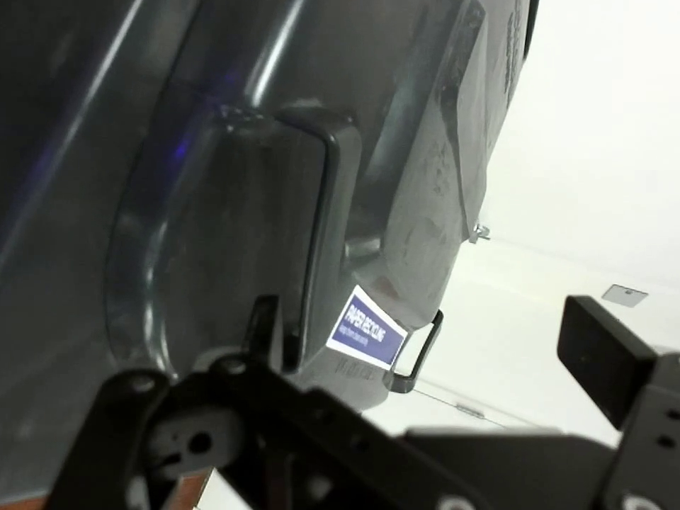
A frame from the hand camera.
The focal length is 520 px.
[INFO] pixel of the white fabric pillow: Not visible.
[INFO] the linkage seen at column 331, row 439 camera distance: 0.085 metres.
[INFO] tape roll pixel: Not visible.
